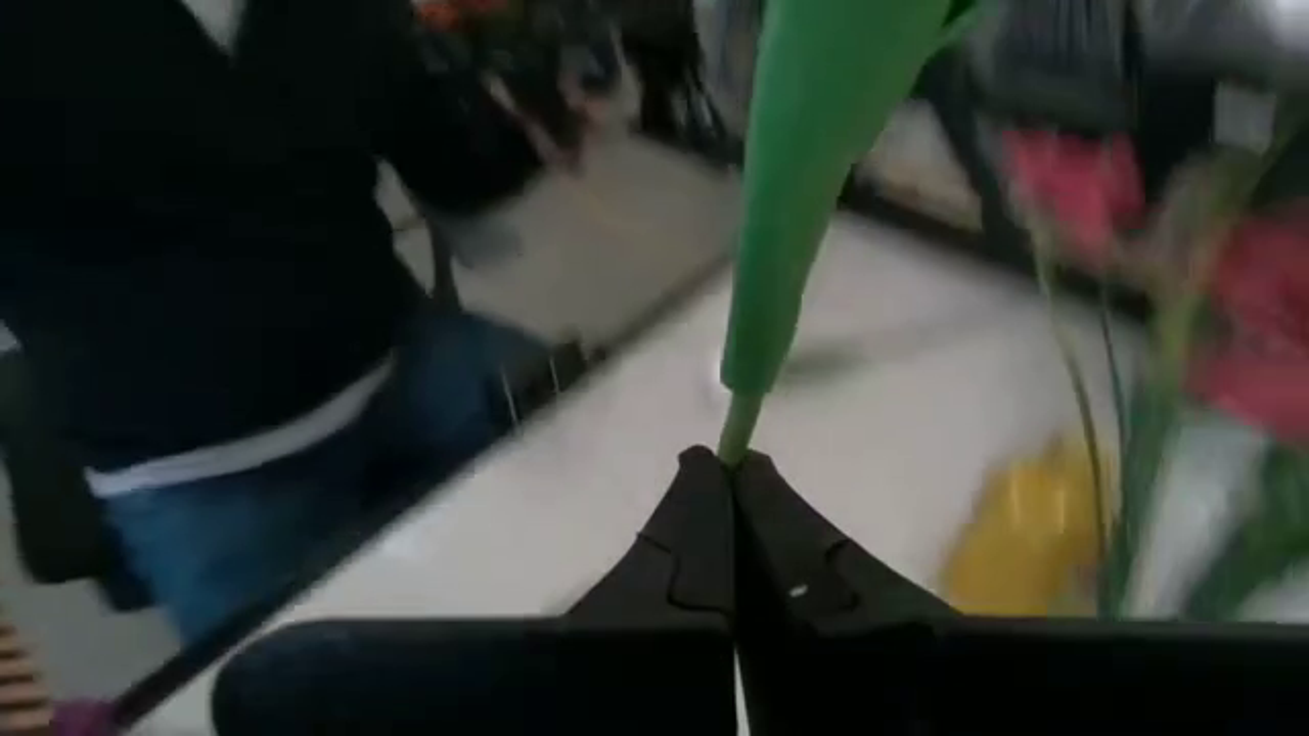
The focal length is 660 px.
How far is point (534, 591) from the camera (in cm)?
39.3
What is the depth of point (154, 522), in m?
0.61
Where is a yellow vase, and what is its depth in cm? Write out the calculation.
Location: (1025, 553)
Edge pixels: (964, 528), (1097, 528)
Apparent span = 1097 - 964 = 133 px
Actual span: about 7.3 cm
Distance from the camera = focal length * actual span / apparent span = 660 * 7.3 / 133 = 36.2 cm
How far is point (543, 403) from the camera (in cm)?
47.6
